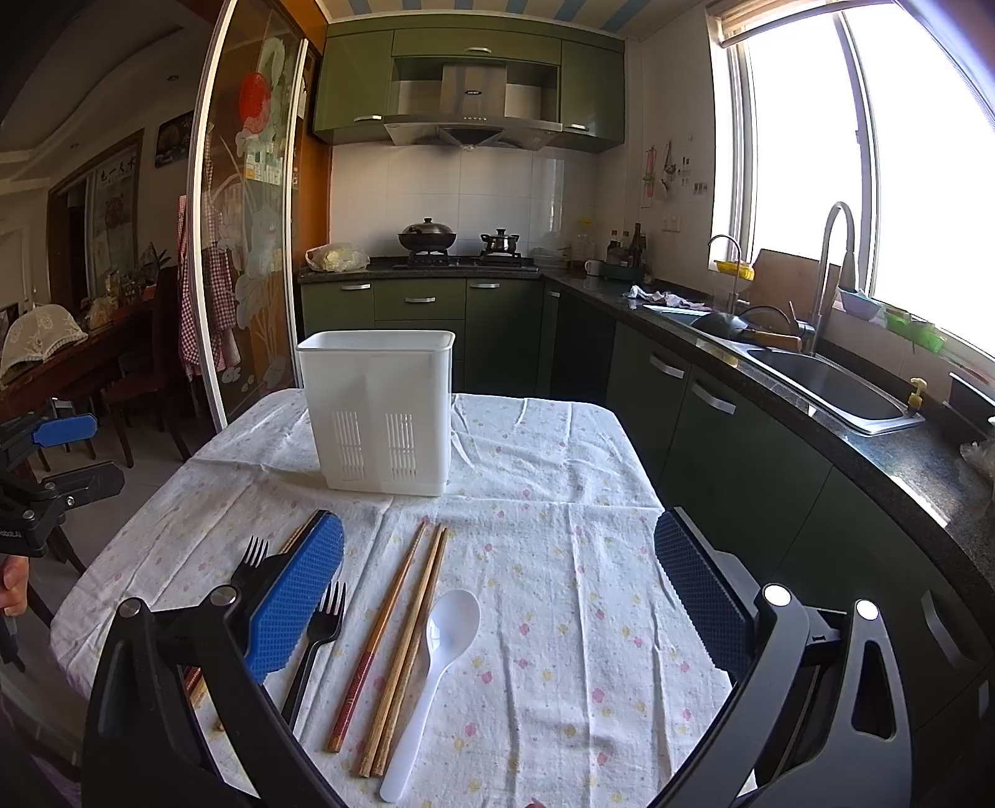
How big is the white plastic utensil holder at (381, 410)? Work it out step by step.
Physical size ~ 17.0 cm
Opposite edges: (370, 493), (376, 329)
Size in pixels = sqrt((376 - 370)**2 + (493 - 329)**2) = 164 px
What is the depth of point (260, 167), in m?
1.148
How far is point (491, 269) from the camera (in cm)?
187.1
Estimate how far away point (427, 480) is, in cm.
37.8
